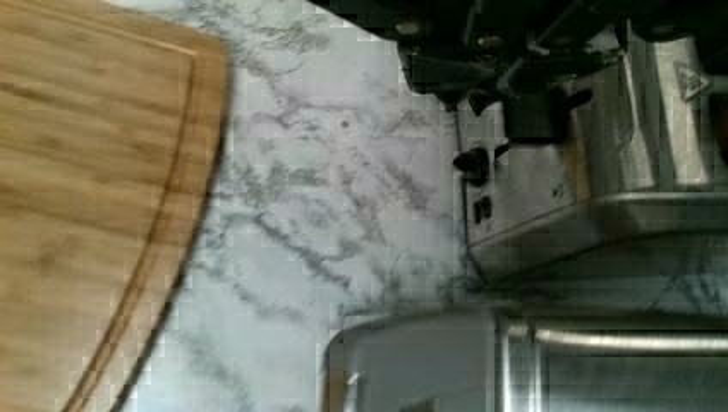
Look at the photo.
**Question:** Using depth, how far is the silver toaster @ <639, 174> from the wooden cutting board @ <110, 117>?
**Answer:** 0.34 m

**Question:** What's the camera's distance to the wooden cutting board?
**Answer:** 0.37 m

